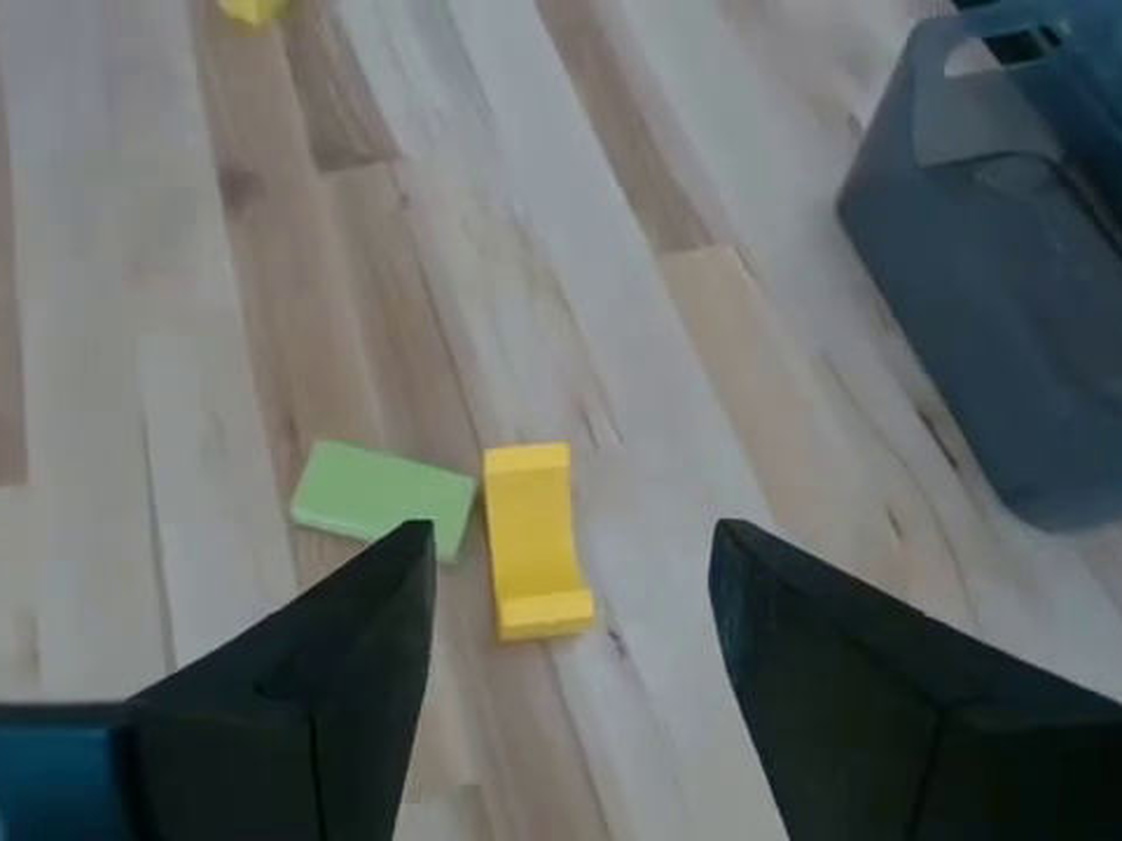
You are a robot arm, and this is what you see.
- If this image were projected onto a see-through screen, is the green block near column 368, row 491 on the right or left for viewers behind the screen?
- Right.
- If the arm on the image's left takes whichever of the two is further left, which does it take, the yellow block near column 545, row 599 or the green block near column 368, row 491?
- The green block.
